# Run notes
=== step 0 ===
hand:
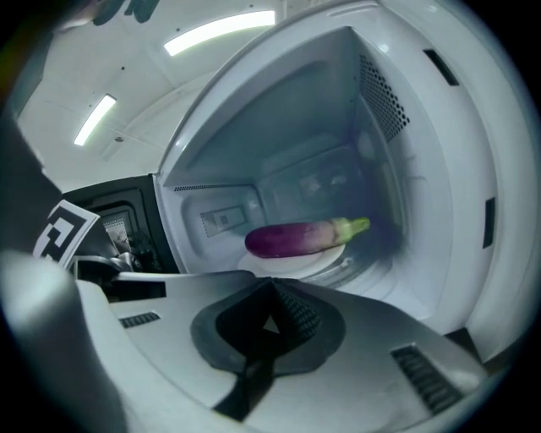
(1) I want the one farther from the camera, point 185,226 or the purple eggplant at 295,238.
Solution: Point 185,226
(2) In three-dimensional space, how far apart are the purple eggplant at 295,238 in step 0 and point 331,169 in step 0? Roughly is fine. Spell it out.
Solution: Twenty-two centimetres
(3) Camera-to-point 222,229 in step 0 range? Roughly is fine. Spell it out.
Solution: Twenty-nine centimetres
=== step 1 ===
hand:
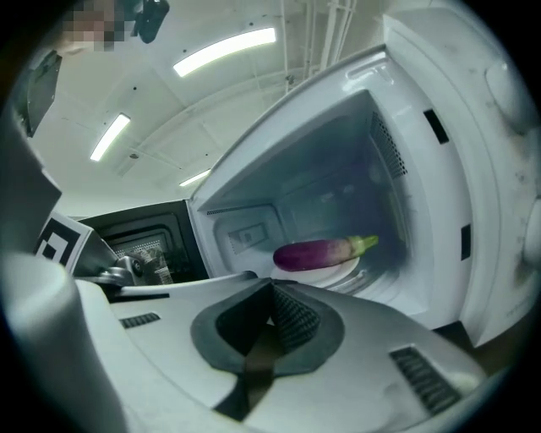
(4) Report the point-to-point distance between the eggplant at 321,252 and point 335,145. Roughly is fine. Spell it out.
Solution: Fifteen centimetres
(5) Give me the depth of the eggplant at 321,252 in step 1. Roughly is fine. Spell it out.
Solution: Seventeen centimetres
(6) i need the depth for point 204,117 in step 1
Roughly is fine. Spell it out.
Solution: Two hundred seventeen centimetres
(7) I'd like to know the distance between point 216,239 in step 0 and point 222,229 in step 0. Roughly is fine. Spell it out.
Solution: Three centimetres
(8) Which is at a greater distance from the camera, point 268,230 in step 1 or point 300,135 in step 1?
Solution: Point 268,230 in step 1
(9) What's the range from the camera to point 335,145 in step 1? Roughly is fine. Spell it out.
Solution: Fourteen centimetres
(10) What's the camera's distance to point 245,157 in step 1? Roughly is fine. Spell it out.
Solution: Thirteen centimetres
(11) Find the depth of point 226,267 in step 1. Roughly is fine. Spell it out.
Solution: Twenty-four centimetres
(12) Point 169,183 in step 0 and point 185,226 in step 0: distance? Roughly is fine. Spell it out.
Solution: Eight centimetres
